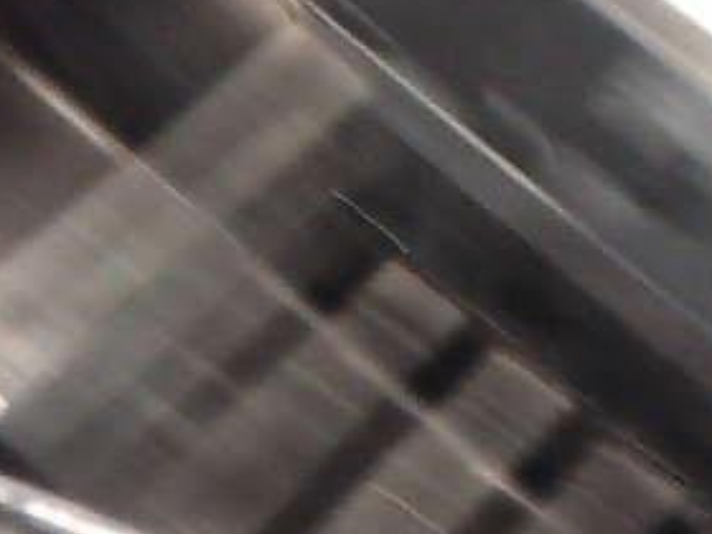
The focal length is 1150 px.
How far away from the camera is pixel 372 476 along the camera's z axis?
0.804 ft

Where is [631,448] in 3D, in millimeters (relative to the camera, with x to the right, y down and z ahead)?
(59, 39, 242)

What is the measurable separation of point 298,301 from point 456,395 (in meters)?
0.040

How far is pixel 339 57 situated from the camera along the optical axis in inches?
8.38

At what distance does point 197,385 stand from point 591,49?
0.356 ft

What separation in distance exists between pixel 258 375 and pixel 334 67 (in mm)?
71

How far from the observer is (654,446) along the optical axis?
232mm

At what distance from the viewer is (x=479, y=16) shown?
207 mm

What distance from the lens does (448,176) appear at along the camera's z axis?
21.2 centimetres

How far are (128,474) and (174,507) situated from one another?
12mm

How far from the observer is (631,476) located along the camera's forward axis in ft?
0.804

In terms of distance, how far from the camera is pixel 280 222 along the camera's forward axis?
26.1 centimetres

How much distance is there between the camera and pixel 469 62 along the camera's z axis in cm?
20.4

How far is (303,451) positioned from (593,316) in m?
0.071

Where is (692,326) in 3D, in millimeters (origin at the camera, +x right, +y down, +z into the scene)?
(56, 10, 187)

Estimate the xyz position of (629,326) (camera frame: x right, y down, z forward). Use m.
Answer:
(0.049, 0.011, 0.203)

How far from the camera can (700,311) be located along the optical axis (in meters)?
0.187
